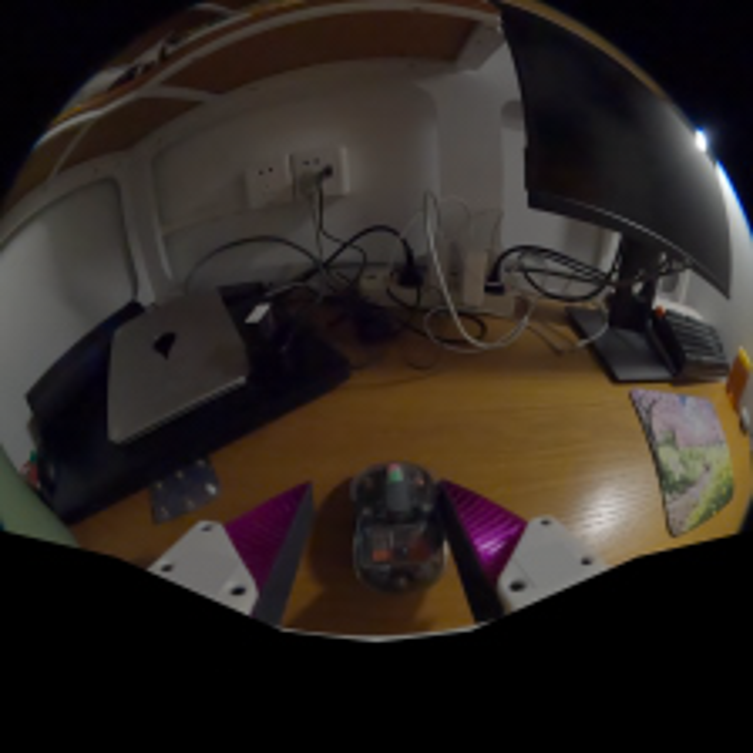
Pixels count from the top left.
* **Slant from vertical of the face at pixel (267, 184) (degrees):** 3
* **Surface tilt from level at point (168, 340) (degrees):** 8
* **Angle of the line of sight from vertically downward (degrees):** 51
